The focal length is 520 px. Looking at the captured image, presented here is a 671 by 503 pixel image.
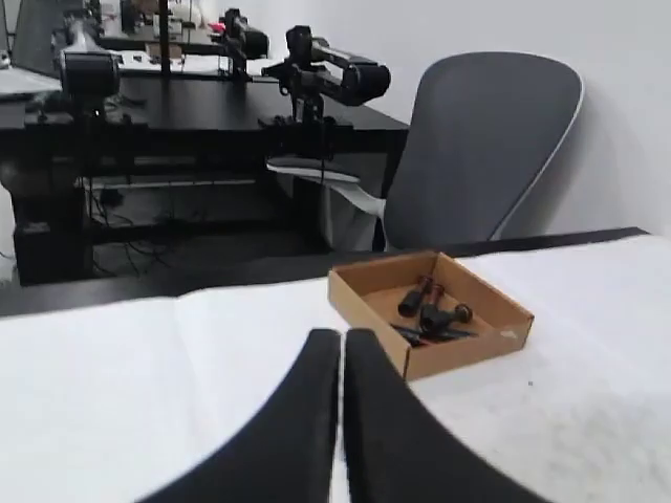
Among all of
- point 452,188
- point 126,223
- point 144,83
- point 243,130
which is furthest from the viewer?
point 126,223

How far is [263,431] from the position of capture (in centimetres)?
7.5

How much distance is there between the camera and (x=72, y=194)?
1.62 meters

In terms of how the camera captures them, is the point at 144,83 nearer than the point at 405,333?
No

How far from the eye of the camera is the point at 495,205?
1.02m

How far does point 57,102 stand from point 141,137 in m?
0.21

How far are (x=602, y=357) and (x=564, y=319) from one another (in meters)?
0.07

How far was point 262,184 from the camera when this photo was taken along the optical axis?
297.0cm

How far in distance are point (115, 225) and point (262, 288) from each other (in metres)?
1.87

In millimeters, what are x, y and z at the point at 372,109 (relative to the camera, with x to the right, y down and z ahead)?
(122, -402, 1738)

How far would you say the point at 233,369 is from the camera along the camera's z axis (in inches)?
17.70

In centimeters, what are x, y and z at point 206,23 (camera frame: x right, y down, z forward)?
(-91.9, -145.2, 367.8)

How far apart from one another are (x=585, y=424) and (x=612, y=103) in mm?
692

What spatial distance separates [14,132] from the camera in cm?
112.1

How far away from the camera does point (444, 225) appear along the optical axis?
3.756 feet

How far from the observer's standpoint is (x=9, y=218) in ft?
4.93

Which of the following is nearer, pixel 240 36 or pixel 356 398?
pixel 356 398

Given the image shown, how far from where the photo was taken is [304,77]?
1321mm

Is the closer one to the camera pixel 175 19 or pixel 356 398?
pixel 356 398

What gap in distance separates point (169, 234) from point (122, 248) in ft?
0.63

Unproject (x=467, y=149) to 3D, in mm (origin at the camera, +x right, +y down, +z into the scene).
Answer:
(283, -173, 1122)

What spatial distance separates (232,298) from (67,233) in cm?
112.3

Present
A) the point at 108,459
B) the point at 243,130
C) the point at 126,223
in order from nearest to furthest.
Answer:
the point at 108,459
the point at 243,130
the point at 126,223
